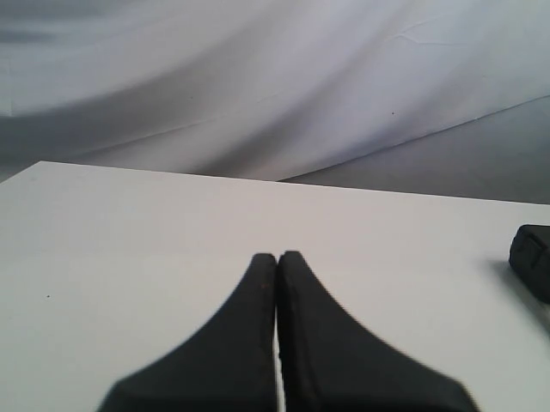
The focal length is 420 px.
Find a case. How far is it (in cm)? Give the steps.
Position in the image: (533, 258)
Edge pixels: (529, 225), (529, 291)
Span in pixels = 291 − 225 = 66 px
Actual span ≈ 7.4 cm
Depth = focal length × actual span / span in pixels = 420 × 7.4 / 66 = 47.1 cm
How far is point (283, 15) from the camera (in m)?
0.84
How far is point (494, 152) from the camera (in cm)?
94.0
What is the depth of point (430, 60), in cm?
85.9
